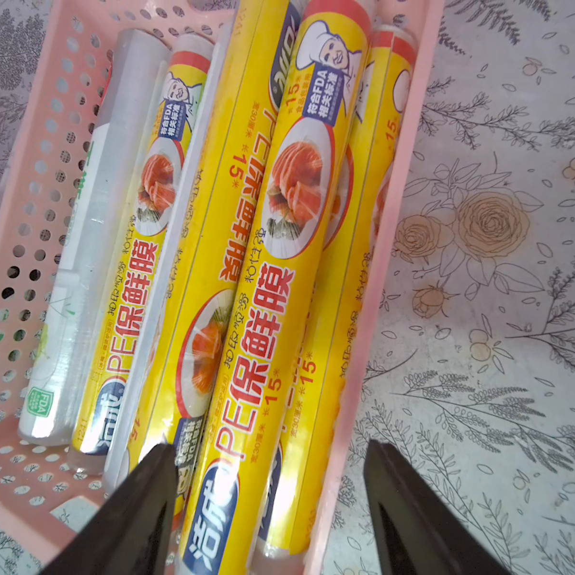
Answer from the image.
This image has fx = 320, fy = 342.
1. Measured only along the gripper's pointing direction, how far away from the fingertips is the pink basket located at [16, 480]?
7.5 cm.
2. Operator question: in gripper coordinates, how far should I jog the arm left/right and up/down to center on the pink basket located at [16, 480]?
Left: 17.0 cm / down: 12.0 cm.
